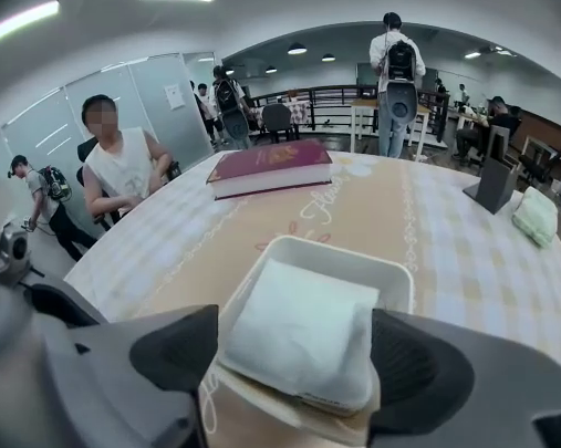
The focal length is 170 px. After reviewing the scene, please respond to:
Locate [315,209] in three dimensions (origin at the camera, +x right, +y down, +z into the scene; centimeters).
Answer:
(6.3, -2.6, 29.2)

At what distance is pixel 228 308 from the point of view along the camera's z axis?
0.384ft

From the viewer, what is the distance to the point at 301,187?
0.357 metres

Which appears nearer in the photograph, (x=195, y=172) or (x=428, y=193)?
(x=428, y=193)

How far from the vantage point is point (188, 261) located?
25.4cm

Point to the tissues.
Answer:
[298,326]

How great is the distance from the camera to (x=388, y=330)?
56 millimetres

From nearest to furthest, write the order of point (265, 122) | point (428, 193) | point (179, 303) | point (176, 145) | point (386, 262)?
1. point (386, 262)
2. point (179, 303)
3. point (428, 193)
4. point (265, 122)
5. point (176, 145)

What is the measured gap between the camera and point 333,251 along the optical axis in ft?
0.467

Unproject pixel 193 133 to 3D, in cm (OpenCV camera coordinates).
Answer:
(-171.1, -175.2, 288.1)

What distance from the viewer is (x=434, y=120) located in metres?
2.034

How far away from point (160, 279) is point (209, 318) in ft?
0.747

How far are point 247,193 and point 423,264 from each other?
1.159 feet

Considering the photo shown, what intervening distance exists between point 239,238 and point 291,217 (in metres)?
0.095

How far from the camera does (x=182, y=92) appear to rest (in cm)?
239.4

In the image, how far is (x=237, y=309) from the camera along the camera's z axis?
12.5cm

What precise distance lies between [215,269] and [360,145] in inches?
112.19

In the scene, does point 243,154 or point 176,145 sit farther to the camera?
point 176,145
